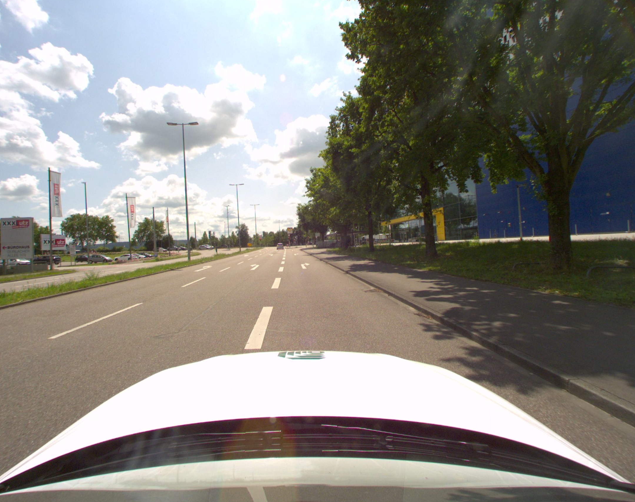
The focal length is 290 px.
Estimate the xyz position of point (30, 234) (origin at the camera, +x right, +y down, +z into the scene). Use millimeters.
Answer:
(-29563, -1669, 27140)

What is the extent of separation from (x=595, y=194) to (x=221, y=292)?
97.4 ft

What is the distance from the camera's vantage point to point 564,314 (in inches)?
208

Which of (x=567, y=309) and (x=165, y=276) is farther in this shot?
(x=165, y=276)

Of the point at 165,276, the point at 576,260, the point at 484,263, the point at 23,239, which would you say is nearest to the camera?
the point at 576,260

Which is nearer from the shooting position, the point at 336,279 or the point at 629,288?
the point at 629,288

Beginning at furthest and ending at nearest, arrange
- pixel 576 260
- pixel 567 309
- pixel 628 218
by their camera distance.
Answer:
1. pixel 628 218
2. pixel 576 260
3. pixel 567 309

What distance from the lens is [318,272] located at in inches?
606

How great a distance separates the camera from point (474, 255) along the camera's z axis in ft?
47.8

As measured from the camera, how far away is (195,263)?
907 inches

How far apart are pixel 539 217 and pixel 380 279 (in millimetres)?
26548

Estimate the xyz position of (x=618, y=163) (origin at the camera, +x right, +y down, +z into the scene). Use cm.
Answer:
(2193, -642, 2259)

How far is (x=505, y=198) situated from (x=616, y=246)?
23.9m

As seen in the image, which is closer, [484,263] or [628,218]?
[484,263]

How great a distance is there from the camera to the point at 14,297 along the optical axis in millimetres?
8089

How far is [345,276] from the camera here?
525 inches

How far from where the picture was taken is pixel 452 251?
19.2 meters

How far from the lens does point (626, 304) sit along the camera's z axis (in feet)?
18.3

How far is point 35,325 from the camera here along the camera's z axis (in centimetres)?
553

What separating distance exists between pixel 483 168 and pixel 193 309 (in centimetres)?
2089

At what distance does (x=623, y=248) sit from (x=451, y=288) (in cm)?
767

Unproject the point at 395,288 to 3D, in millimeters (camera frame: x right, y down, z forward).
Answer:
(2301, 1091, 8849)

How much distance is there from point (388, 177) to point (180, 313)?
17479 millimetres
